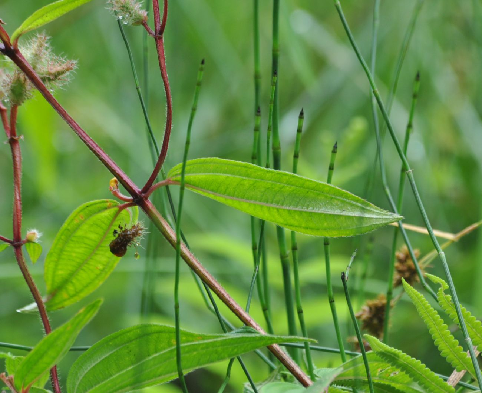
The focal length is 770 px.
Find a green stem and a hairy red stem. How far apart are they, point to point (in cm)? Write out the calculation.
Green stem: pixel (295, 257), depth ≈ 28.7 cm
Hairy red stem: pixel (168, 113), depth ≈ 25.9 cm
Gap in the image plane ≈ 6.7 cm
Depth gap = 28.7 − 25.9 = 2.8 cm
Straight-line distance = √(gap in the image plane² + depth gap²) = √(6.7² + 2.8²) = 7.3 cm
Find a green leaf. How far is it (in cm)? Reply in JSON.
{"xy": [283, 197], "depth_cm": 25.1}
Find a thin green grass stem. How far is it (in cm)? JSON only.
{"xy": [155, 147], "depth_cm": 30.0}
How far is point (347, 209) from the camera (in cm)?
24.5
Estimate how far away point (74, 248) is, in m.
0.284
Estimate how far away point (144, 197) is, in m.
0.265
